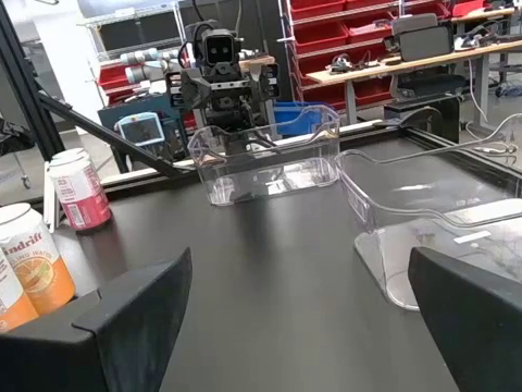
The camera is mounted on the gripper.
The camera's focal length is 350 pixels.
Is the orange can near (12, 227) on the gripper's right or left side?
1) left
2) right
1
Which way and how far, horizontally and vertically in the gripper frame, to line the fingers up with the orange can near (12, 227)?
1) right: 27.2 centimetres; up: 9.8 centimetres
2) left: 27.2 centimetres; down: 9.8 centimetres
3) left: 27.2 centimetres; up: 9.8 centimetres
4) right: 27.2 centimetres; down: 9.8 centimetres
2
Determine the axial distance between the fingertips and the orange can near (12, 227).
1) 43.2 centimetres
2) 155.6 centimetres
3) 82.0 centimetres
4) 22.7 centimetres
4
